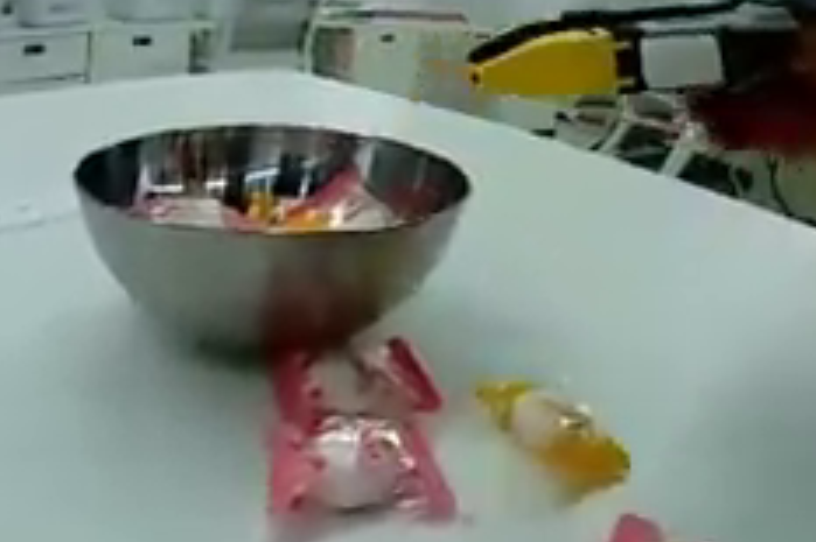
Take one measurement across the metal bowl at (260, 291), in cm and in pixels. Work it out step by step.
True span ≈ 15.7 cm
Edges: (92, 239), (446, 239)
Apparent span = 446 − 92 = 354 px
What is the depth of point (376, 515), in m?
0.270
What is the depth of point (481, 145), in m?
0.891
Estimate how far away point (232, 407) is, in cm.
32.5
